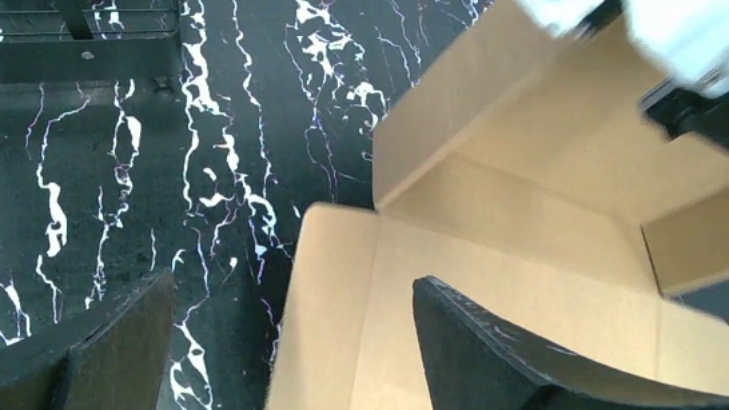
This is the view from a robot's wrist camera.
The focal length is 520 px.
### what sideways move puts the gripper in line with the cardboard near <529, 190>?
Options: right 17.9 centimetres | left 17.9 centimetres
right 17.9 centimetres

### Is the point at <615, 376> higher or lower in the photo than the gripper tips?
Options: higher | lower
lower

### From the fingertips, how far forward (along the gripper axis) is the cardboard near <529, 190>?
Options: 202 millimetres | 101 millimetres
202 millimetres

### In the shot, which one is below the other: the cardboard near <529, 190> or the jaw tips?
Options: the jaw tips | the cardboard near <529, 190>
the jaw tips

